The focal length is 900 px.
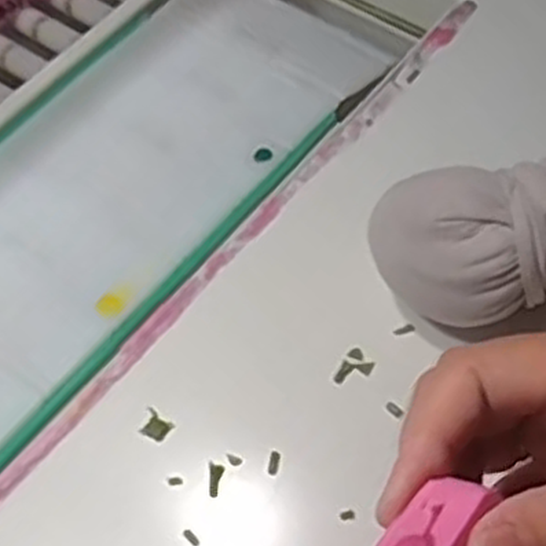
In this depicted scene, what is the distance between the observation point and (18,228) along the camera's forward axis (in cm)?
40.8

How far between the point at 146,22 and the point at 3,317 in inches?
6.94

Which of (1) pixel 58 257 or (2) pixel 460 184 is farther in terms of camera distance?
(1) pixel 58 257

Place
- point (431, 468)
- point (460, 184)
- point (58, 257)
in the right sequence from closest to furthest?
point (431, 468) → point (460, 184) → point (58, 257)

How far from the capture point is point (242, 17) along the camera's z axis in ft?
1.550

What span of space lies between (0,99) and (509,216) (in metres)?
0.271

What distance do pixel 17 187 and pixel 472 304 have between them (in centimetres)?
21.3

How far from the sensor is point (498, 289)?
0.330 metres

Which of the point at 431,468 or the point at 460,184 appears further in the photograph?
the point at 460,184

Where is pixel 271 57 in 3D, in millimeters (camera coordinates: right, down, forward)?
(0, -106, 452)

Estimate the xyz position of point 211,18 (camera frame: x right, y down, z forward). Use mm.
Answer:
(-30, -129, 469)

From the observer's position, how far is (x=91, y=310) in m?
0.382

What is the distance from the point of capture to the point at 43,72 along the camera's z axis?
0.474m

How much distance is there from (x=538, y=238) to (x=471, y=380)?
4.57 inches

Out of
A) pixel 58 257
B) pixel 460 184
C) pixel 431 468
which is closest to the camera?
pixel 431 468

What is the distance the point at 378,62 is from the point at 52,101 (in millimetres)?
158

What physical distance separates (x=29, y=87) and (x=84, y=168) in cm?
7.3

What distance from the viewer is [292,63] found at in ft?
1.470

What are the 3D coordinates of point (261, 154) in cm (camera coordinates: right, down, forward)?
(-0.4, -5.4, 41.6)

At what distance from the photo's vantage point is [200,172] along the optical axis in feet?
1.351

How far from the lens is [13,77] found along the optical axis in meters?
0.478

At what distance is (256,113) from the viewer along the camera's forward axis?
428 millimetres

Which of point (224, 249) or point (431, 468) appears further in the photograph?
point (224, 249)
